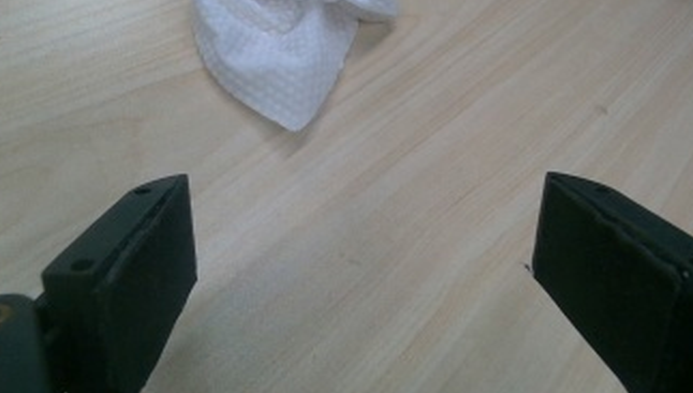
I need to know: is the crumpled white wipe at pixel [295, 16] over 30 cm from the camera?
nope
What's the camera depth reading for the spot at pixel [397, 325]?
approximately 14.0 cm
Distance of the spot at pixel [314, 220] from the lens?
approximately 14.9 cm
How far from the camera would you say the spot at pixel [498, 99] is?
approximately 20.1 cm
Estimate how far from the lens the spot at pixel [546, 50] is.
approximately 22.8 cm
